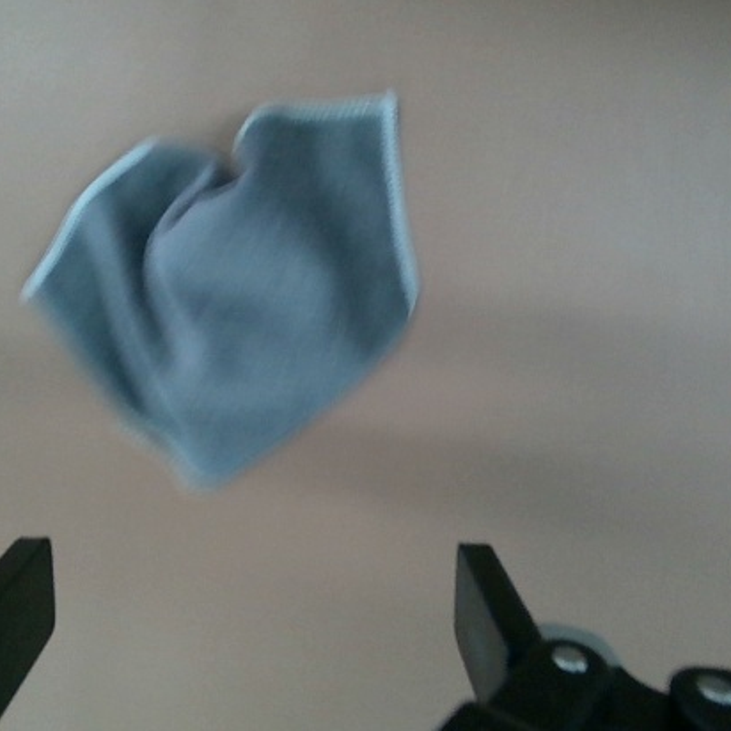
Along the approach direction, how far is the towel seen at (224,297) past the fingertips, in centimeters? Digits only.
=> 20
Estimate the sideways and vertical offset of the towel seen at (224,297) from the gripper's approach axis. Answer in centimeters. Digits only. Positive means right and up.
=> [-3, 4]
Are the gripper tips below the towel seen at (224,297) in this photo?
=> yes
